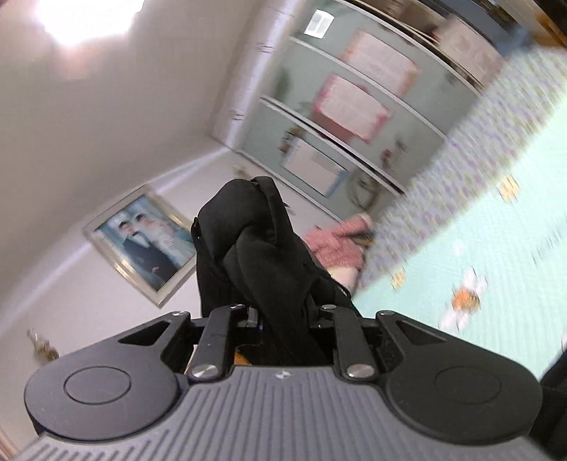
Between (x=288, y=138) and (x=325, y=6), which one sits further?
(x=288, y=138)

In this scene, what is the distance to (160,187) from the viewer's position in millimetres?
2149

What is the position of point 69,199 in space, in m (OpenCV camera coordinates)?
(-1.489, -0.227, 1.365)

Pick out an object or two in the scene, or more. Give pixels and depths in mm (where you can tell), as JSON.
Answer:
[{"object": "black garment", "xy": [254, 248]}, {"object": "mint flowered bed", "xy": [496, 248], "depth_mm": 511}]

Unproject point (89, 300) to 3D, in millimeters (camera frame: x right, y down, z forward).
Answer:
(-1252, 433, 1305)

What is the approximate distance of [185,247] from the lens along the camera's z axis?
189.6 centimetres

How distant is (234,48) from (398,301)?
253.8 centimetres

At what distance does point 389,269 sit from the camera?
1122 mm

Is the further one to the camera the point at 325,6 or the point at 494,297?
the point at 325,6

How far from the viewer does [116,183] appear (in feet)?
5.825

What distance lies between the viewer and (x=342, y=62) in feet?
6.374

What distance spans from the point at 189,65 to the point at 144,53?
1.767 ft

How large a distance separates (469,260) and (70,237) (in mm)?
2239

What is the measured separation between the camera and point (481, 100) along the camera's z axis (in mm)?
1008

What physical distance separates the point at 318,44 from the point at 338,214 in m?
1.776

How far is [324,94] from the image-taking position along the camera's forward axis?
2.188m

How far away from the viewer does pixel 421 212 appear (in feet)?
3.766

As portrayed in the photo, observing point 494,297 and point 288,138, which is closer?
point 494,297
